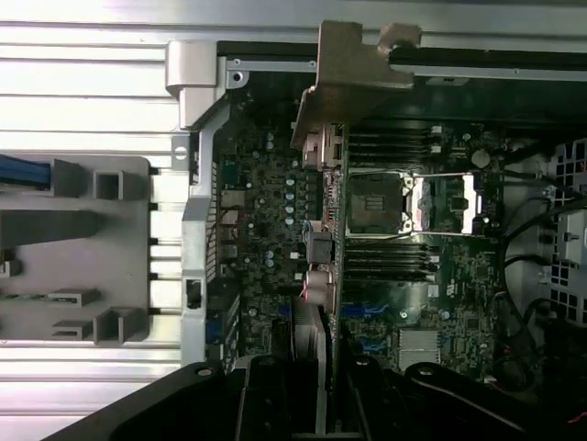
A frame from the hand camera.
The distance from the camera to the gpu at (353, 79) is 3.5 inches.
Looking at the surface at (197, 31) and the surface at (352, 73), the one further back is the surface at (197, 31).
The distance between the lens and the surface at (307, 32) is 15.6 inches.
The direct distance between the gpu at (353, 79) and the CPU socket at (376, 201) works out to 12.1 inches.
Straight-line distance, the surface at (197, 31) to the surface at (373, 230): 11.5 inches.
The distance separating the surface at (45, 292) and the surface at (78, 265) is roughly 1.9 inches.
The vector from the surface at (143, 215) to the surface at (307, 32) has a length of 10.7 inches.
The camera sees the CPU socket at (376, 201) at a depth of 15.2 inches.
